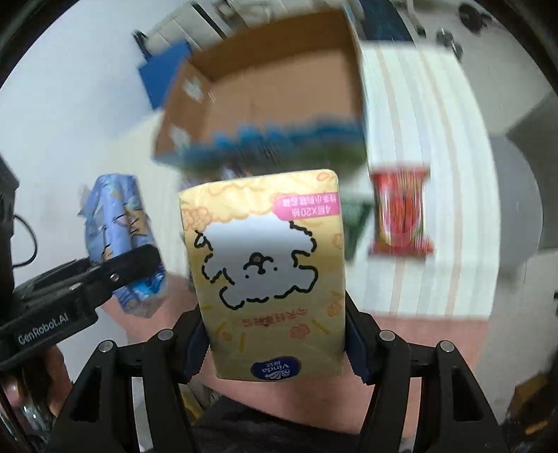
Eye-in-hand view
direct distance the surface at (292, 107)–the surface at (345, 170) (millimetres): 139
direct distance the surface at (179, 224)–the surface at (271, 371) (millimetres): 362
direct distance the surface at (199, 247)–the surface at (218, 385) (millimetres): 358
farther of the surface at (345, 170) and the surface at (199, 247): surface at (345, 170)
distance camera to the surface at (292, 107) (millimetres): 311
